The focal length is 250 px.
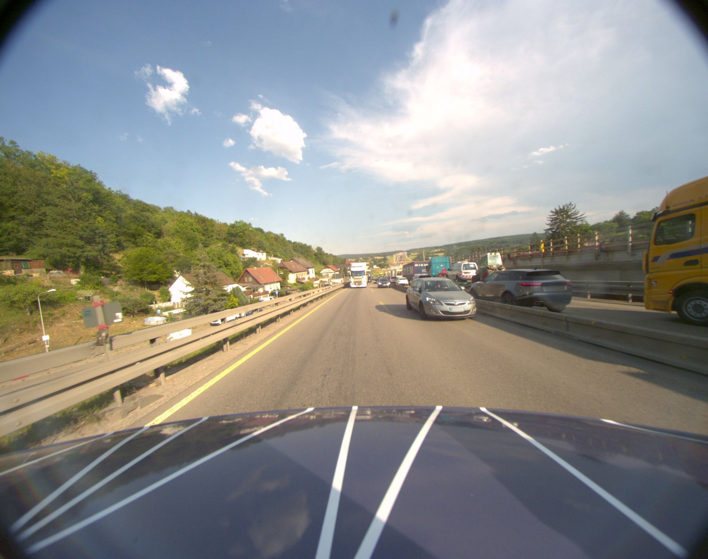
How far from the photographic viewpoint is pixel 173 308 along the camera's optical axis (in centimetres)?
4654

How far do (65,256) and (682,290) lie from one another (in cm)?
6700

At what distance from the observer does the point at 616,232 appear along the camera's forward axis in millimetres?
16252

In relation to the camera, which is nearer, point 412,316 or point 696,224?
point 696,224

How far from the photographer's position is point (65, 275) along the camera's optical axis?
4225cm

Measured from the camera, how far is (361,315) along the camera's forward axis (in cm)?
1111

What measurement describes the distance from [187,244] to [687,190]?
9394 centimetres

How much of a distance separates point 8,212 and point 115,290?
2372 cm

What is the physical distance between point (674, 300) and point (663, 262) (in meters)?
1.08

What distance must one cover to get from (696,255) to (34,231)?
7830cm

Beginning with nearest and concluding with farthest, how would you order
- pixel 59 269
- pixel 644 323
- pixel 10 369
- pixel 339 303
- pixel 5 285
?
pixel 644 323 → pixel 339 303 → pixel 10 369 → pixel 5 285 → pixel 59 269

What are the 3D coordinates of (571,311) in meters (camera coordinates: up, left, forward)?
(-1.00, -7.42, 8.55)

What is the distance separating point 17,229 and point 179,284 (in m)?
28.1

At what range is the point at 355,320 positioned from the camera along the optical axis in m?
9.95

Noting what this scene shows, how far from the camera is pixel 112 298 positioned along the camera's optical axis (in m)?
43.5

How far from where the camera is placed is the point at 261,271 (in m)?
72.2

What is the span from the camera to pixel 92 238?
47012mm

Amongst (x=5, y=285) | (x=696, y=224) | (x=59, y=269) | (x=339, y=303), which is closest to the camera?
(x=696, y=224)

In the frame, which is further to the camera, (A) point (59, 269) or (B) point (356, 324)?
(A) point (59, 269)

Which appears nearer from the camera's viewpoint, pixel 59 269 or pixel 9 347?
pixel 9 347

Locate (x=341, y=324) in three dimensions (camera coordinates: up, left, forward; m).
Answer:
(-1.56, 0.52, 9.10)

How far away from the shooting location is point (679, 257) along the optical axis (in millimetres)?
6593

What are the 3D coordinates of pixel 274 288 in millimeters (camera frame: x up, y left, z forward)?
(-1942, 23291, 71414)
